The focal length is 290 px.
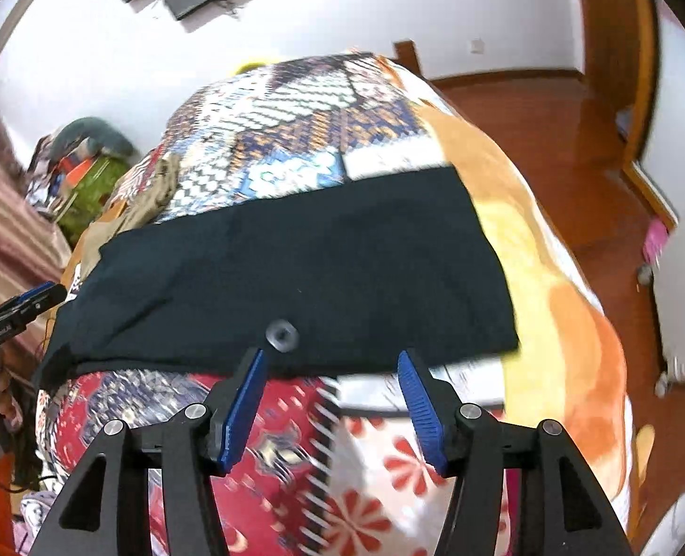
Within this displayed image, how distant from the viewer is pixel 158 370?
162mm

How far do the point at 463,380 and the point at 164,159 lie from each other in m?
0.590

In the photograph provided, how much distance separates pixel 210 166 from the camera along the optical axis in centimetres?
41.5

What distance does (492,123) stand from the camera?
3.688 feet

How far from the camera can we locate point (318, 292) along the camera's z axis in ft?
0.624

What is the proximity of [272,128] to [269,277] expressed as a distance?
1.091 feet

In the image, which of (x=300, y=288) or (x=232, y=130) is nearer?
(x=300, y=288)

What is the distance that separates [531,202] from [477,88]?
5.287ft

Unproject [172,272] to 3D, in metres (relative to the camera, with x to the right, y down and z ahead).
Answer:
(-0.156, -0.006, 0.236)

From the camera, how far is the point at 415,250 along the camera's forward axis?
19.9cm

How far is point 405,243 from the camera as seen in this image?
0.204 meters

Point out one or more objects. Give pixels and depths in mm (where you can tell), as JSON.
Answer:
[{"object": "wooden floor", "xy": [564, 127]}, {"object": "orange-and-yellow blanket", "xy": [551, 274], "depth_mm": 196}]

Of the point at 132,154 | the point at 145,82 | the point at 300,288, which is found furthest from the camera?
the point at 132,154

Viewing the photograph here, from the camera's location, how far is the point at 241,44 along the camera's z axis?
1081mm

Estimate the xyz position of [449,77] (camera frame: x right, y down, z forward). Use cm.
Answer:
(64.3, -118.9, 133.6)

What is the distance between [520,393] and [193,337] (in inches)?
8.60

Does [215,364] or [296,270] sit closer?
[215,364]

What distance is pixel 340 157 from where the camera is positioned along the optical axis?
0.314m
